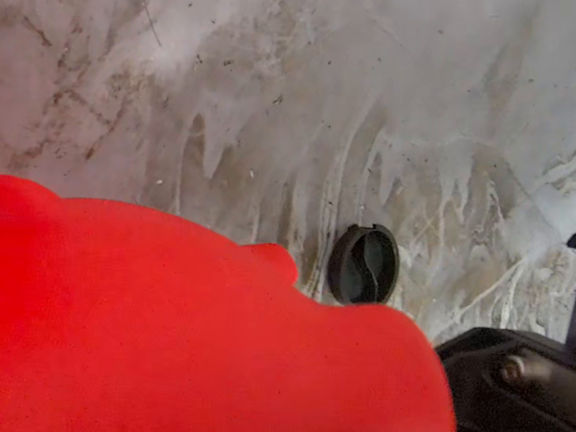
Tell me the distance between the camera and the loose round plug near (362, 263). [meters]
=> 0.246m
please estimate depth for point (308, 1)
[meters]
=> 0.216m
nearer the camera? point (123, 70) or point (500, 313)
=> point (123, 70)
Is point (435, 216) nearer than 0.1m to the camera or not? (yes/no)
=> no
